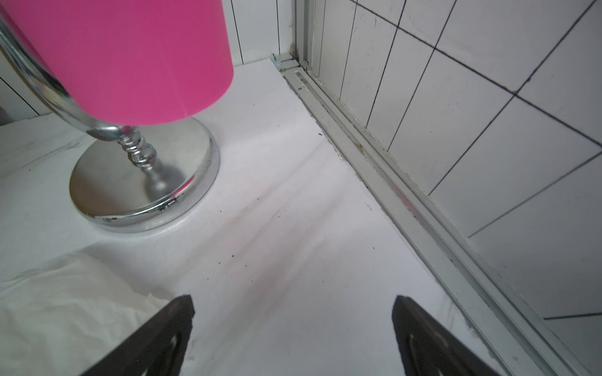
* **the silver stand at pixel (143, 182) range from camera (metres):** 0.21
* **the silver stand at pixel (143, 182) left-right relation to gripper:** left
